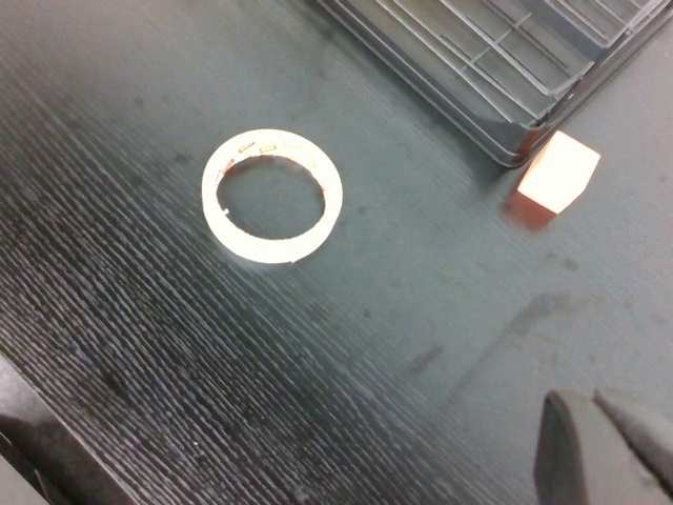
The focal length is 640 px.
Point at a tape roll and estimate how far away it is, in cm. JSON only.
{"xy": [271, 197], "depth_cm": 44.6}
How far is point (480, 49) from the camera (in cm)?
49.7
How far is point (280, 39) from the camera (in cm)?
49.4
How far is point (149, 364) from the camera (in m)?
0.389
